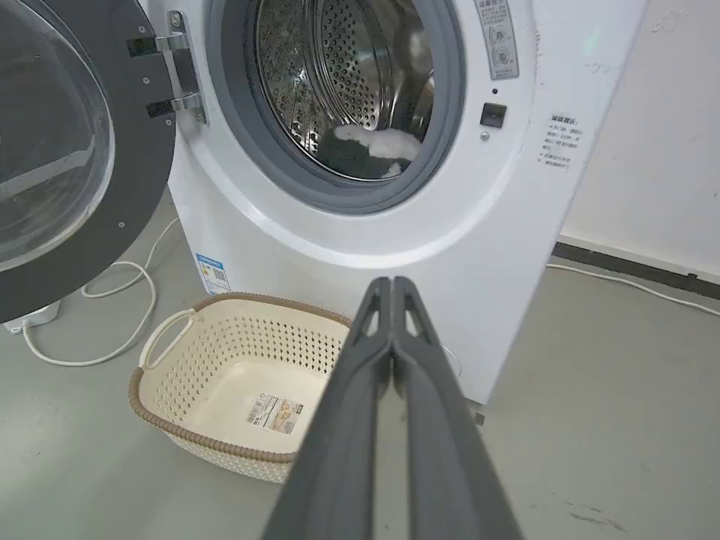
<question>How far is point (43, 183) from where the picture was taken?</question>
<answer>The range from the camera to point (43, 183) is 41.7cm.</answer>
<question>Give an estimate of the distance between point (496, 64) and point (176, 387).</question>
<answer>The segment joining point (496, 64) and point (176, 387) has a length of 61.6cm.</answer>
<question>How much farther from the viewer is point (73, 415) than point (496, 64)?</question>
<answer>From the viewpoint, point (73, 415) is farther than point (496, 64) by approximately 30.2cm.</answer>
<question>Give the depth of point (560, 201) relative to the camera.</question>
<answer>From the lens, point (560, 201) is about 35.7cm away.</answer>
